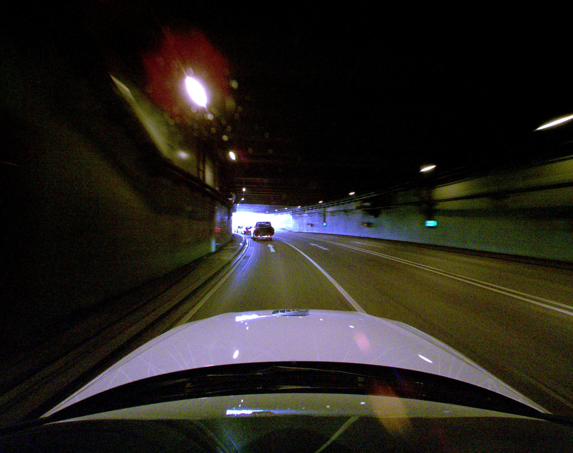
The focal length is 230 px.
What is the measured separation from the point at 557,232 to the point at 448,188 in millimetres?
5575

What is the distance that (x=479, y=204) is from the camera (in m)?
11.1

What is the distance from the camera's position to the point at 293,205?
39.8 meters

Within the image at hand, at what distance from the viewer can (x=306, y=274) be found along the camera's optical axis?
267 inches

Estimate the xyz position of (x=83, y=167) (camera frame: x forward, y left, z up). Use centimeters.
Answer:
(389, 347, 99)

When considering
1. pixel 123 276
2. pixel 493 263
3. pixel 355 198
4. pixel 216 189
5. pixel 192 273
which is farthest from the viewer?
pixel 355 198

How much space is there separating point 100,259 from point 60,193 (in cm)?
134

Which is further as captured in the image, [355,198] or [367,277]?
[355,198]

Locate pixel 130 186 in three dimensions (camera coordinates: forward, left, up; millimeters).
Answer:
(5123, 3511, 888)

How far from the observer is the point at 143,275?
18.4 feet

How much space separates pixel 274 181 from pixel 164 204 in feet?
40.7

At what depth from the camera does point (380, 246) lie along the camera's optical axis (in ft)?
46.5

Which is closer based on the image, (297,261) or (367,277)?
(367,277)

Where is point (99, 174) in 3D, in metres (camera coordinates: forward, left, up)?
(4.23, 3.47, 0.95)

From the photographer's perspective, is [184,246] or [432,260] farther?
[432,260]

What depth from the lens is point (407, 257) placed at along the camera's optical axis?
377 inches

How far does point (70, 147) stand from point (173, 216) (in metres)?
3.59

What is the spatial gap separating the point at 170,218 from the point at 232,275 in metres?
2.56

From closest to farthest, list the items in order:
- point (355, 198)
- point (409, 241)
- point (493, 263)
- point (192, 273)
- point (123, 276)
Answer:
point (123, 276)
point (192, 273)
point (493, 263)
point (409, 241)
point (355, 198)

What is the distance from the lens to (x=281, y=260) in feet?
31.5

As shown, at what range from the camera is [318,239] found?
21714 millimetres

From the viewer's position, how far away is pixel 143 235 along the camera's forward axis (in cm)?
561

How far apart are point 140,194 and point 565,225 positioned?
43.8 feet
